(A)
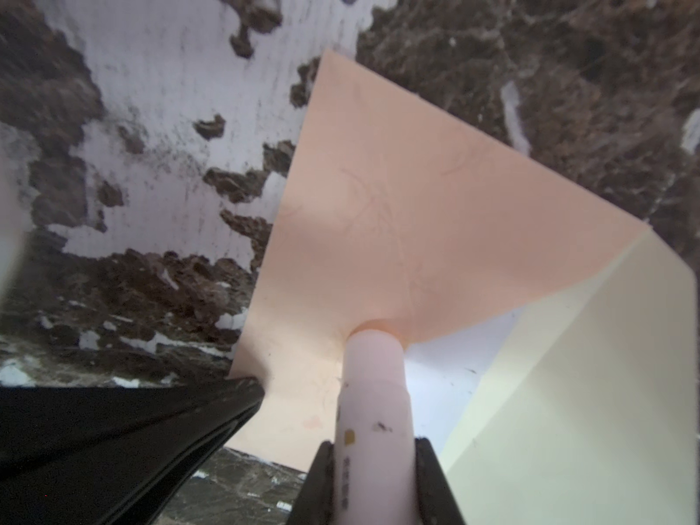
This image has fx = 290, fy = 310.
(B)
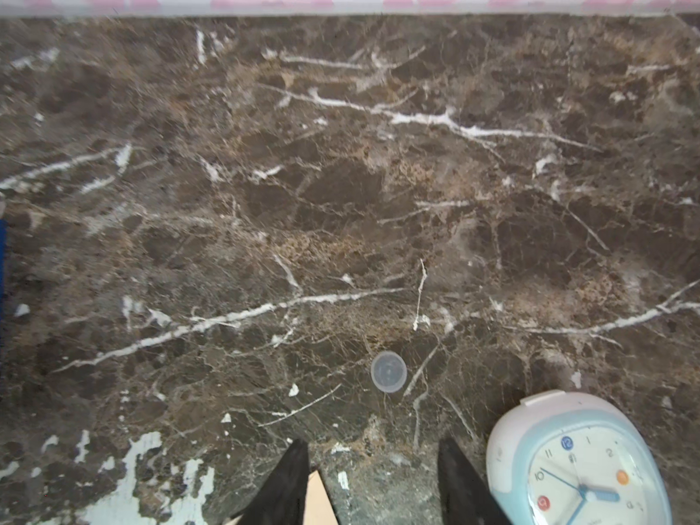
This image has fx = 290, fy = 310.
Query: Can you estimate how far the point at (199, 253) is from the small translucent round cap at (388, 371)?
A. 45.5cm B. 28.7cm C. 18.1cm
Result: C.
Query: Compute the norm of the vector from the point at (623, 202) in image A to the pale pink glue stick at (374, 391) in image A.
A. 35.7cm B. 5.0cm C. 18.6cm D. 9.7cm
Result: D.
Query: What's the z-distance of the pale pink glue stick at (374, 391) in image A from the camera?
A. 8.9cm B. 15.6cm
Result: A.
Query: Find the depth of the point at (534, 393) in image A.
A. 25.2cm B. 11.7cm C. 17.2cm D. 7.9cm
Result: B.
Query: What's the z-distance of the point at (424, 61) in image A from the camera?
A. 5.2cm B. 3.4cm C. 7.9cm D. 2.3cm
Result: C.
